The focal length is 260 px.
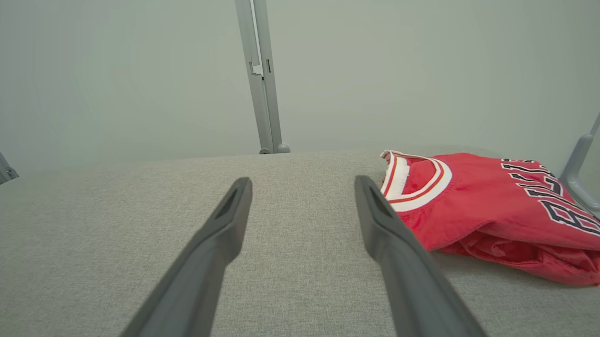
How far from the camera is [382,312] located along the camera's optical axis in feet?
0.76

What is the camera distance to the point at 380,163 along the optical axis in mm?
456

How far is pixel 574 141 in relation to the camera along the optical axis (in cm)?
79.2

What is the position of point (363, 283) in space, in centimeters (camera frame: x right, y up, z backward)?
(6.1, -11.3, -25.5)

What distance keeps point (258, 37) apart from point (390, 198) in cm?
60.1

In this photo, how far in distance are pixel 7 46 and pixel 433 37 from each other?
1.23 m

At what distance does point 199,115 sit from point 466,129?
2.693 feet

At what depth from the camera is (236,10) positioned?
0.65m

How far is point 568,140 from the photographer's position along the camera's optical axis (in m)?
0.79

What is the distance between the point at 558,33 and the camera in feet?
2.11

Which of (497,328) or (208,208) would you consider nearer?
(497,328)

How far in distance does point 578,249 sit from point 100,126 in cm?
110.2

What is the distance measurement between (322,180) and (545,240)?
26.5 cm

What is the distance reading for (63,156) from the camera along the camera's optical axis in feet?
2.88

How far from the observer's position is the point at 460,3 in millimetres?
626

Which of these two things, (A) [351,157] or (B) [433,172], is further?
(A) [351,157]

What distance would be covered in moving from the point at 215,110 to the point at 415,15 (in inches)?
23.84

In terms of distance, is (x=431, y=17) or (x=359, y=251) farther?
(x=431, y=17)

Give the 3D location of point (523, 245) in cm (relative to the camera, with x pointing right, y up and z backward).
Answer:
(20.4, -7.0, -23.6)

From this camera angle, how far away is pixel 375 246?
85mm

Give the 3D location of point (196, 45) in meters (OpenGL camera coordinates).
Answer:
(-0.286, 0.337, -0.689)

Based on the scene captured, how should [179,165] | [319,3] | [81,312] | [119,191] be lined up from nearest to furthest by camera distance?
[81,312] < [119,191] < [179,165] < [319,3]

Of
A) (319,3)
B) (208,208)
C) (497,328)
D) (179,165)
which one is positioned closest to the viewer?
(497,328)
